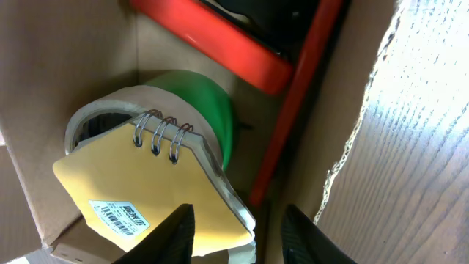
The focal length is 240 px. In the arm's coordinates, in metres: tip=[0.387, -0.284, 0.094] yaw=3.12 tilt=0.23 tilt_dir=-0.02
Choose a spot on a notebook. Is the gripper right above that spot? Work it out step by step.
Notebook: at (145, 169)
Where the gripper would land: (265, 121)
Gap right in the image ≈ -0.042 m
Gap up in the image ≈ 0.010 m (measured parallel to the ground, though from here the point appears below the landing spot)
Image right, in the arm's axes = (cos(yaw), sin(yaw)) = (cos(3.12), sin(3.12)) = (-1.000, 0.022)
Image up, in the arm's axes = (-sin(yaw), cos(yaw)) = (-0.022, -1.000)
Move = gap right × image right + gap up × image up = -0.042 × (-1.000, 0.022) + 0.010 × (-0.022, -1.000) = (0.042, -0.011) m
New position = tip + move = (0.387, -0.284) + (0.042, -0.011) = (0.429, -0.295) m
Length of the move = √(0.042² + (-0.011)²) = 0.043 m
Lined up (within 0.02 m)? 0.043 ≥ 0.02, so no
